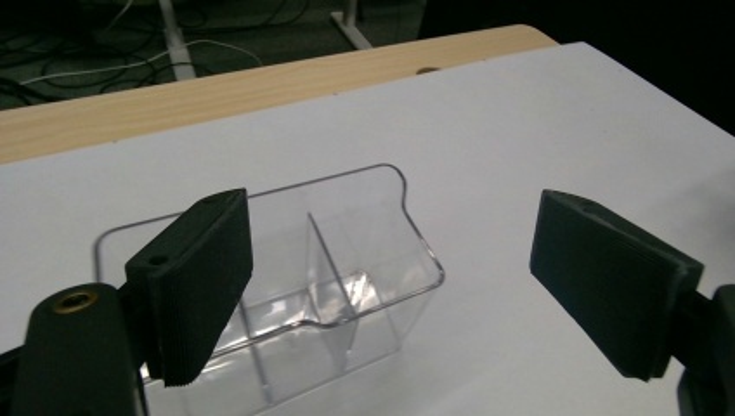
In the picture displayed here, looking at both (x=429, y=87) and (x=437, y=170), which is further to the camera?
(x=429, y=87)

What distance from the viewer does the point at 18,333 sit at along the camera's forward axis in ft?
0.678

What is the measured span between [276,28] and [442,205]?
1598 millimetres

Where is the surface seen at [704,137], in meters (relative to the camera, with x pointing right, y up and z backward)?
(0.377, 0.079, -0.418)

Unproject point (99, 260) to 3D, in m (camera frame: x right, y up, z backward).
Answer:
(-0.098, -0.019, -0.136)

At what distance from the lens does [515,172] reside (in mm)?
338

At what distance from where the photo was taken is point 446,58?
1.578 ft

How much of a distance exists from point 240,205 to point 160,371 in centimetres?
3.9

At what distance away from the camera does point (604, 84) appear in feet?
1.524

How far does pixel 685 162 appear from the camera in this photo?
0.385 metres

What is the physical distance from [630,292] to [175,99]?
0.403 metres

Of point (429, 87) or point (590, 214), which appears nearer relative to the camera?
point (590, 214)

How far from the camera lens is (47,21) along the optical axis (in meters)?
1.188

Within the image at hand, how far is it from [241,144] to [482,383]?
252 millimetres

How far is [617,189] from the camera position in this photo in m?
0.343

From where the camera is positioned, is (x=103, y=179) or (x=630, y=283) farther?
(x=103, y=179)

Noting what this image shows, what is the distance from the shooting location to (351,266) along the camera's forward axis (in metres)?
0.229

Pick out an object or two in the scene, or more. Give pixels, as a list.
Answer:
- clear plastic divided box (347, 267)
